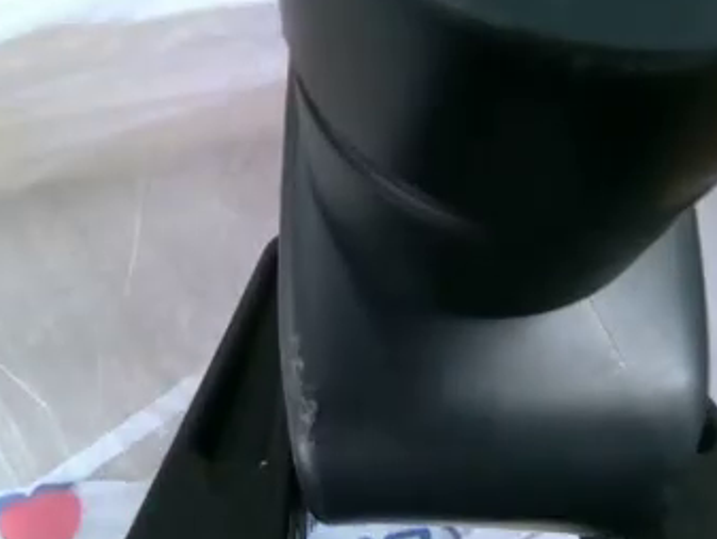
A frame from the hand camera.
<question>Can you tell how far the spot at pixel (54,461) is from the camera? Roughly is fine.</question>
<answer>The range from the camera to the spot at pixel (54,461) is 24 cm.</answer>
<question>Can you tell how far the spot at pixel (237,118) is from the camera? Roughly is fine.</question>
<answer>The range from the camera to the spot at pixel (237,118) is 27 cm.</answer>
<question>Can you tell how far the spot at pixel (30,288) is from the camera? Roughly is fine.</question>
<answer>The range from the camera to the spot at pixel (30,288) is 25 cm.</answer>
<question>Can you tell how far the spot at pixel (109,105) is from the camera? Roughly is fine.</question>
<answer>The range from the camera to the spot at pixel (109,105) is 26 cm.</answer>
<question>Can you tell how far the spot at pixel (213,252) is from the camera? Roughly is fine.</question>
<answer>The range from the camera to the spot at pixel (213,252) is 26 cm.</answer>
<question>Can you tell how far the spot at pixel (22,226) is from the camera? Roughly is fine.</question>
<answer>The range from the camera to the spot at pixel (22,226) is 25 cm.</answer>
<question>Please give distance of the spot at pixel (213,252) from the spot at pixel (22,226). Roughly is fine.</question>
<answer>The straight-line distance between the spot at pixel (213,252) and the spot at pixel (22,226) is 7 cm.</answer>
